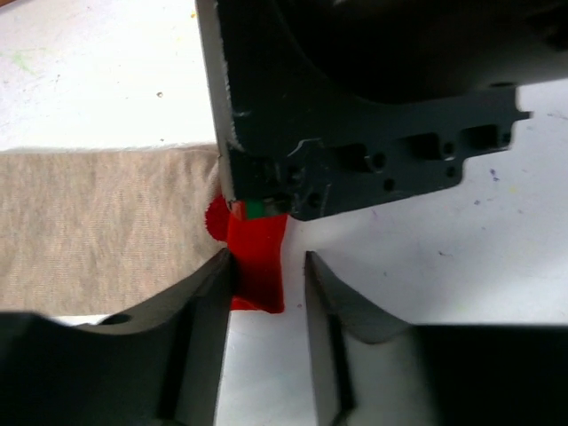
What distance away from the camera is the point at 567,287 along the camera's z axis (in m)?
0.171

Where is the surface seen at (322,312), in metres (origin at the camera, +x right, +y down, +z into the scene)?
(0.010, 0.024, 0.084)

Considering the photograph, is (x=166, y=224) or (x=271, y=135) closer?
(x=271, y=135)

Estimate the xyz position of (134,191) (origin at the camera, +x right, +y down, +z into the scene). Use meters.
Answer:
(-0.072, -0.012, 0.167)

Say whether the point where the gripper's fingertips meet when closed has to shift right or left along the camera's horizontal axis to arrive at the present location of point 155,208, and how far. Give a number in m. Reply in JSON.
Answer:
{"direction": "left", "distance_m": 0.055}

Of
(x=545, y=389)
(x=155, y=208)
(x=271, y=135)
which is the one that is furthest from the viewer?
(x=155, y=208)

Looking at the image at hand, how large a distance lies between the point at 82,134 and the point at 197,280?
11.8cm

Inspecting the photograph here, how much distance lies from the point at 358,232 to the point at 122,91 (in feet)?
0.451

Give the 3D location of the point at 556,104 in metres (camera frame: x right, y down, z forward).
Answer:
(0.137, -0.055, 0.172)

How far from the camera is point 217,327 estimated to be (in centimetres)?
10.9

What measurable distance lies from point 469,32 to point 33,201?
198 millimetres

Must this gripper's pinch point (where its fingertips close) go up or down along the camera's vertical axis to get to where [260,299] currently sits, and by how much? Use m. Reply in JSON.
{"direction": "down", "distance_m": 0.019}

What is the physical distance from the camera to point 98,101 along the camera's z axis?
17.3 cm

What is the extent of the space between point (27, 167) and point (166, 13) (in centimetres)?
10.3

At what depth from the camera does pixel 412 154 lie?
3.24 inches

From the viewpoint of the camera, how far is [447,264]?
171 mm

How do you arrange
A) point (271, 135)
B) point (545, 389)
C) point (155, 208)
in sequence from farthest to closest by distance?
point (155, 208)
point (271, 135)
point (545, 389)

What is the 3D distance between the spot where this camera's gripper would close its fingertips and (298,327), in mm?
46

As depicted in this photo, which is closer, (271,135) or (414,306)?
(271,135)

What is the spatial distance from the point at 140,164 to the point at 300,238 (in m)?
0.086

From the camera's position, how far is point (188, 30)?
0.569 feet

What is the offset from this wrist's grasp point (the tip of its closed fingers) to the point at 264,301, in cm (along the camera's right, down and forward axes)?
(-0.2, 2.0, 0.4)

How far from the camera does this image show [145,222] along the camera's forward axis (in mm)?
167

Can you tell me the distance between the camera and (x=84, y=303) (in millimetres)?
172

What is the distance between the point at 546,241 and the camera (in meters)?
0.171

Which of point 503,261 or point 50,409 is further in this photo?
point 503,261

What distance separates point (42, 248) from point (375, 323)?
0.171 m
